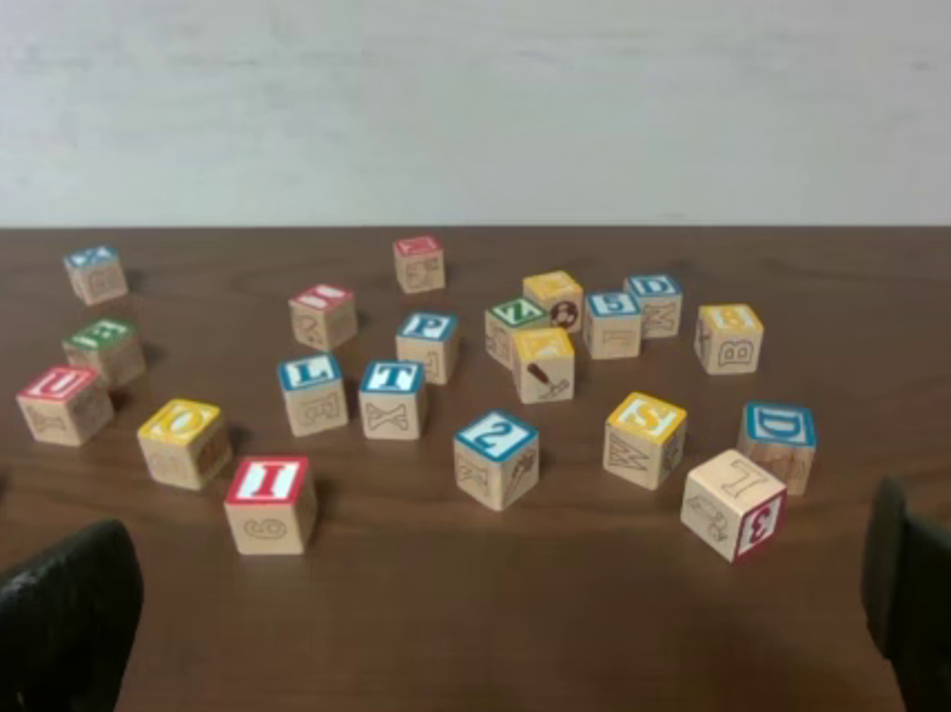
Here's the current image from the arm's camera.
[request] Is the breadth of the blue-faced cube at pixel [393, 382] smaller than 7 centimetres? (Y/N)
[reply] Y
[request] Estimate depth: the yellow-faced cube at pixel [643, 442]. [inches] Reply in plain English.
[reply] In camera coordinates, the yellow-faced cube at pixel [643, 442] has a depth of 13.3 inches.
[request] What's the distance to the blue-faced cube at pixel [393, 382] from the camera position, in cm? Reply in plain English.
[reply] The depth of the blue-faced cube at pixel [393, 382] is 37.5 centimetres.
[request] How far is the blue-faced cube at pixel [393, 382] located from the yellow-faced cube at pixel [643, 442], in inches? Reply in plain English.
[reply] The actual distance between the blue-faced cube at pixel [393, 382] and the yellow-faced cube at pixel [643, 442] is close to 5.2 inches.
